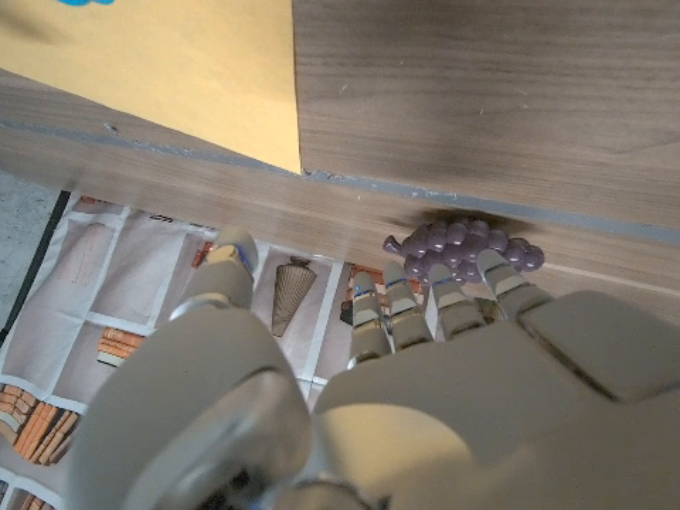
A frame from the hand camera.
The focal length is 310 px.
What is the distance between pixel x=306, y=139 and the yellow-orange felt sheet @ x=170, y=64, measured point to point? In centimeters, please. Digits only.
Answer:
10.0
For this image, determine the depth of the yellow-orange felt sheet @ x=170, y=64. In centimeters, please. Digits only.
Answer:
22.6
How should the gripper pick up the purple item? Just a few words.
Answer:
Gently, around its middle
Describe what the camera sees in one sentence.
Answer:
A robot hand reaches toward a bunch of purple toy grapes by the edge of a wood-grain surface, with a yellow-orange sheet on top and a bookshelf-print fabric below.
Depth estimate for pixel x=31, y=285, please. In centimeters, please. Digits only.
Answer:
73.3
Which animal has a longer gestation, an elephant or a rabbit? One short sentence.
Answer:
An elephant has a much longer gestation than a rabbit.
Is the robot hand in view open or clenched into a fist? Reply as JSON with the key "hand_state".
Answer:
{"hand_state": "open"}
